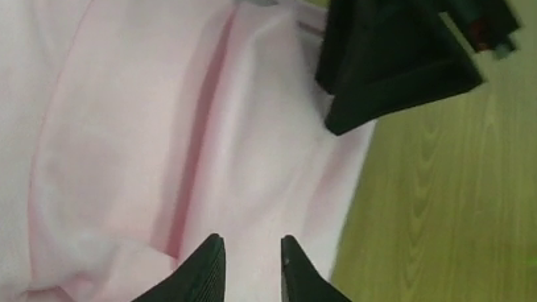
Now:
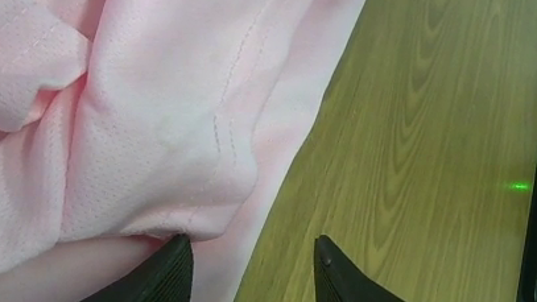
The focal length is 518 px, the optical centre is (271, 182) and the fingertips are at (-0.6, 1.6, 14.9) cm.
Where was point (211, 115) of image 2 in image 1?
[254, 287]
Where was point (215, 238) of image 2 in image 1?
out of view
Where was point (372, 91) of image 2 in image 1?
[378, 229]
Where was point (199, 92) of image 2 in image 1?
[245, 273]
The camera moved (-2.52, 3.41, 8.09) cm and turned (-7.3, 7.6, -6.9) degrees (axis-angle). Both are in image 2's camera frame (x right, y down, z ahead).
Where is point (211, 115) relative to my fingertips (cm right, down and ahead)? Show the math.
In image 1: (254, 287)
Lens distortion: small
With the camera's turn undone = (254, 287) rotated by (7.3, -7.6, 6.9) degrees = (177, 214)
Disparity in y = 214 − 115 = 99 px
Pixels from centre = 214 − 182 = 32 px
Depth = (focal length × move down − pixels from centre × move ahead) / disparity = (518 × 3.41 − 32 × 8.09) / 99 = (1766.38 − 258.88) / 99 = 1507.5 / 99 = 15.2 cm
Right of the camera = (x − centre x) × depth / focal length = (211 − 271) × 15.2 / 518 = -1.8 cm
Down from the camera = (y − centre y) × depth / focal length = (115 − 182) × 15.2 / 518 = -2.0 cm
Offset = (right, down, depth) − fingertips = (-1.8, -2.0, 15.2) − (-0.6, 1.6, 14.9) = (-1.2, -3.6, 0.3) cm
Is that point where the fingertips would close? no
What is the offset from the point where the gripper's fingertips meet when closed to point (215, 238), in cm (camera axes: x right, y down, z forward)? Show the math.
In image 1: out of view, so can't triangulate
Estimated depth ≈ 15.5 cm
Right of the camera = (x − centre x) × depth / focal length = (215 − 271) × 15.5 / 518 = -1.7 cm
Down from the camera = (y − centre y) × depth / focal length = (238 − 182) × 15.5 / 518 = 1.7 cm
Offset = (right, down, depth) − fingertips = (-1.7, 1.7, 15.5) − (-0.6, 1.6, 14.9) = (-1.1, 0.1, 0.6) cm
Is that point where the fingertips would close? yes
